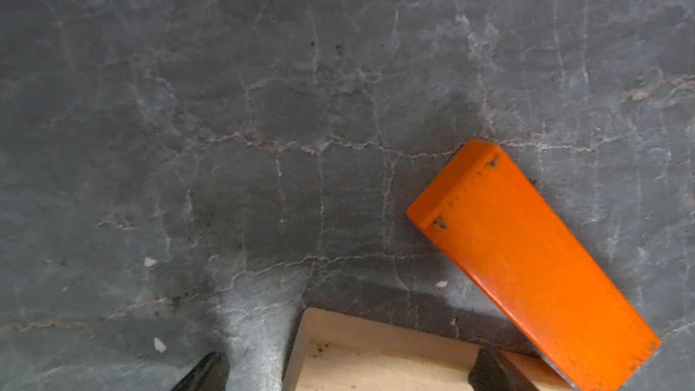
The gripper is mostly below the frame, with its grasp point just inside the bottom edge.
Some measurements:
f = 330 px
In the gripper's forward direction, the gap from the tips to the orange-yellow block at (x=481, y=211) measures 10 mm.
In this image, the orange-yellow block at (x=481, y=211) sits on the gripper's right.
